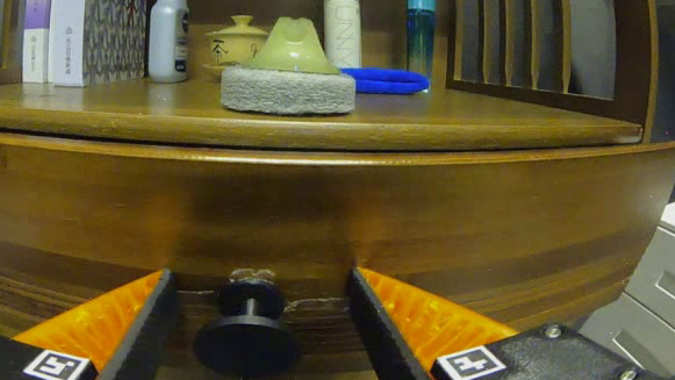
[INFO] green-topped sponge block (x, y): (288,77)
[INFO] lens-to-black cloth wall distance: Black cloth wall not found
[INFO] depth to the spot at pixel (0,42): 233 mm
